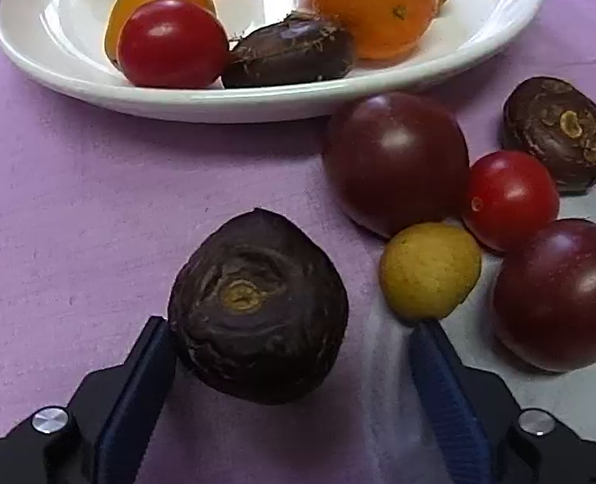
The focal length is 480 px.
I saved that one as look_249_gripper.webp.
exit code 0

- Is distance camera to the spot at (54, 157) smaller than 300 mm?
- Yes
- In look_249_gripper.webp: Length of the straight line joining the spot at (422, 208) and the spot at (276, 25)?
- 70 mm
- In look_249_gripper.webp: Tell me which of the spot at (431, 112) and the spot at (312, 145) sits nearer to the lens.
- The spot at (431, 112)
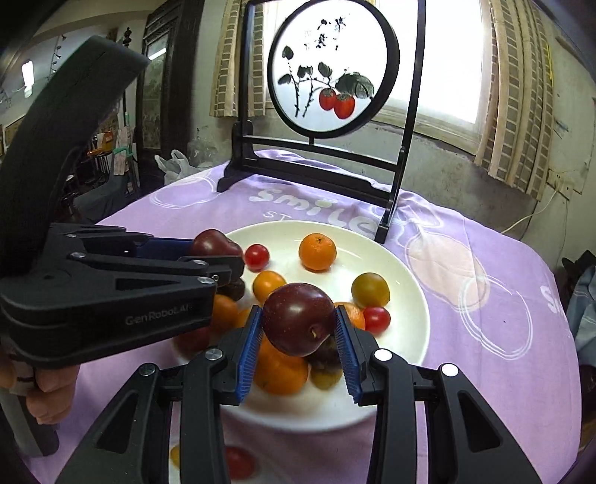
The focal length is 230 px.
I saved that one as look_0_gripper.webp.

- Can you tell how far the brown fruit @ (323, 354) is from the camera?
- 144 mm
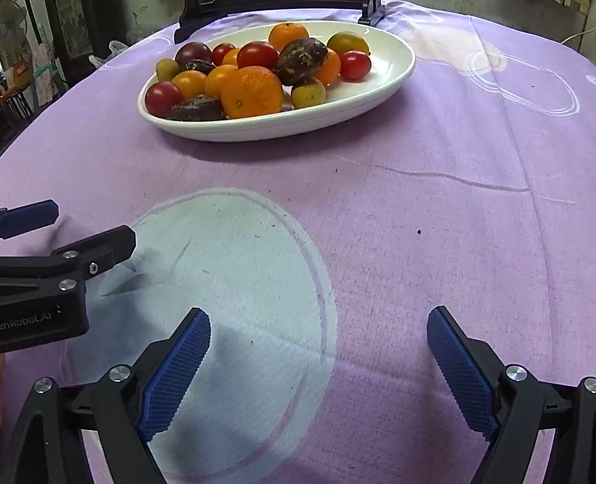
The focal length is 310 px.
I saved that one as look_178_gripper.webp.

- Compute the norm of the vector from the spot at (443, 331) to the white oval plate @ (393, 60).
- 247 mm
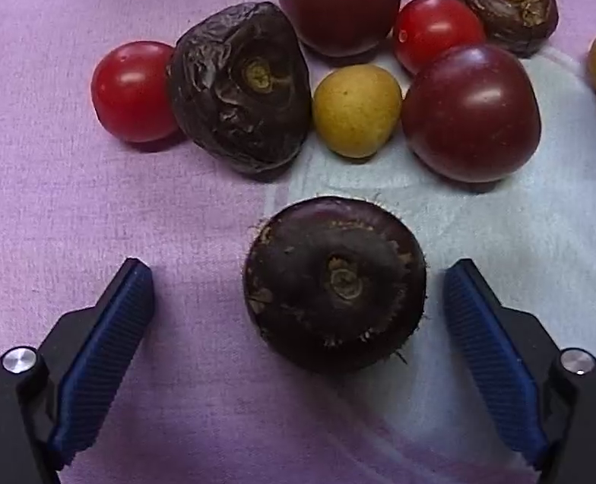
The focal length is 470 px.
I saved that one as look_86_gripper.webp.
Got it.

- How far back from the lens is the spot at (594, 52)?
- 139 mm
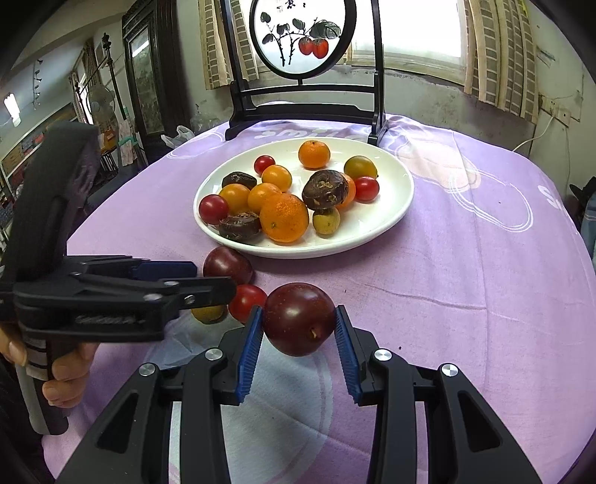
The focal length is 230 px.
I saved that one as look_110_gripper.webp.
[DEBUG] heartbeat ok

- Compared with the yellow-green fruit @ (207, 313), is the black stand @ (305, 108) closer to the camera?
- No
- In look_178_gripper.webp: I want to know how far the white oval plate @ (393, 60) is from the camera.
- 237 mm
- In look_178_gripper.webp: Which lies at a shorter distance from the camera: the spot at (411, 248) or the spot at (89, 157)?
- The spot at (411, 248)
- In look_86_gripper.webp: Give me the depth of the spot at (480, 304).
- 97 mm
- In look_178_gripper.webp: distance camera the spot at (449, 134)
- 197 mm
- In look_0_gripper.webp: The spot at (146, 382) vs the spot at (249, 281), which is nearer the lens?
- The spot at (146, 382)
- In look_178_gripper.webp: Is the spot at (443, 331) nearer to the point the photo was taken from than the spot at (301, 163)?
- Yes
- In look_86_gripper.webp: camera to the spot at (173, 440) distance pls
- 109 mm
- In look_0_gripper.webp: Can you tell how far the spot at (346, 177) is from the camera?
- 402 mm
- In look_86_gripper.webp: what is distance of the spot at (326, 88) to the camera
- 124 mm
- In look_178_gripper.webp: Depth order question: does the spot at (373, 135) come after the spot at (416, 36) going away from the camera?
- No
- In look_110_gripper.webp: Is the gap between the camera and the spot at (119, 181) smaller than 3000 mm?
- Yes
